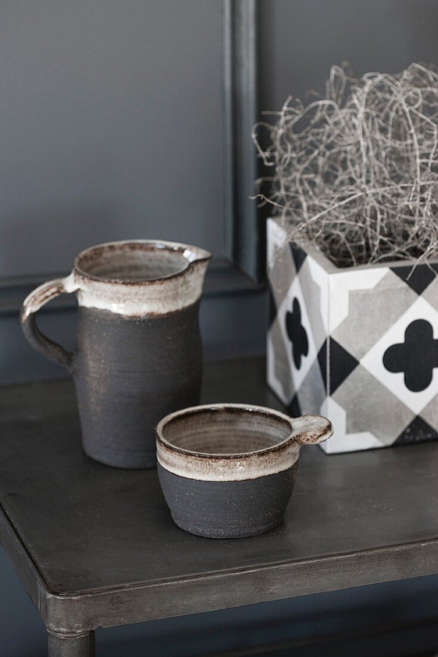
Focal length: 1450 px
the jug rim near (145,245) span:
11cm
measured distance the jug rim near (145,245) to the jug handle near (33,327):
12cm
range to the jug handle near (33,327):
114cm
